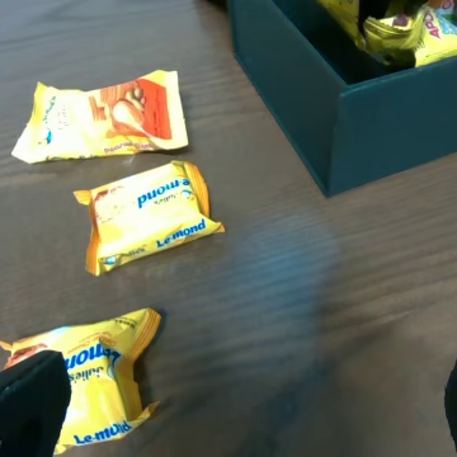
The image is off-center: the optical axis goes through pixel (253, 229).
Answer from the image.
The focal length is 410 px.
In cm, what are the coordinates of the yellow packet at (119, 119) in a camera-aligned frame (x right, y down, z forward) whose origin is the gripper's fingertip point?
(-9.1, -10.8, 18.5)
